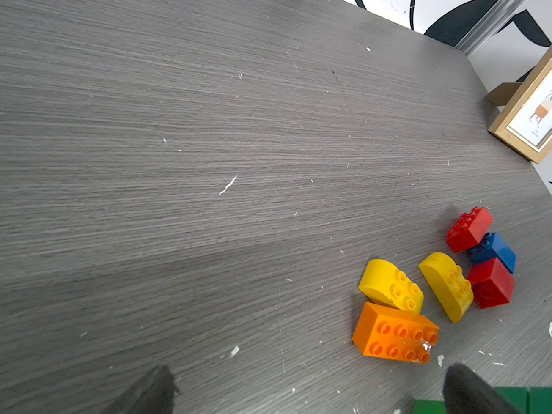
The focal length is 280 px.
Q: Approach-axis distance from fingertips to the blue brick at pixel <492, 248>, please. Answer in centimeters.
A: That'd be 21.5 centimeters.
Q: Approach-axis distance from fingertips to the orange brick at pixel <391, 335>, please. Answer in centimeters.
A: That'd be 9.2 centimeters.
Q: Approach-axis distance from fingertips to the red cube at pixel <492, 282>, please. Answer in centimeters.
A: That'd be 17.8 centimeters.
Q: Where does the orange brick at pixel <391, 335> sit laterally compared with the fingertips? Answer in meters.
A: Around 0.065 meters to the right.
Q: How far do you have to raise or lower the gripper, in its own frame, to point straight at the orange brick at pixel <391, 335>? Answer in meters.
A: The gripper should go 0.079 meters down.
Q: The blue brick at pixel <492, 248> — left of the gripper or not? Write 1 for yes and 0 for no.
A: 0
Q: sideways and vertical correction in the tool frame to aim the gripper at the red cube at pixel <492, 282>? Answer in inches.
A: Aligning the claw with the red cube at pixel <492, 282> in gripper coordinates takes 7.8 inches to the right and 3.9 inches down.
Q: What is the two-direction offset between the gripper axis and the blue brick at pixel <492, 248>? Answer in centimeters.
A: Move the gripper 21.5 centimeters to the right and 8.4 centimeters down.
